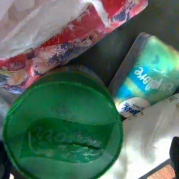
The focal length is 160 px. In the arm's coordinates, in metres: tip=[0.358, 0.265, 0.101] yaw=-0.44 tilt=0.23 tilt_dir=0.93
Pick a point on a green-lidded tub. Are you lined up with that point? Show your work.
Green-lidded tub: at (64, 126)
Going straight down, the gripper lands at: (89, 146)
Gap right in the image: about -0.014 m
Gap up in the image: about 0.016 m
Image right, in the arm's axes = (cos(yaw), sin(yaw)) = (cos(-0.44), sin(-0.44)) = (0.905, -0.426)
Image up, in the arm's axes = (-sin(yaw), cos(yaw)) = (0.426, 0.905)
Move = gap right * image right + gap up * image up = -0.014 * (0.905, -0.426) + 0.016 * (0.426, 0.905) = (-0.006, 0.020) m
Target = tip + move = (0.358, 0.265) + (-0.006, 0.020) = (0.352, 0.285) m
Distance to move = sqrt((-0.006)^2 + 0.020^2) = 0.021 m
Lined up (within 0.02 m)? 0.021 >= 0.02, so no
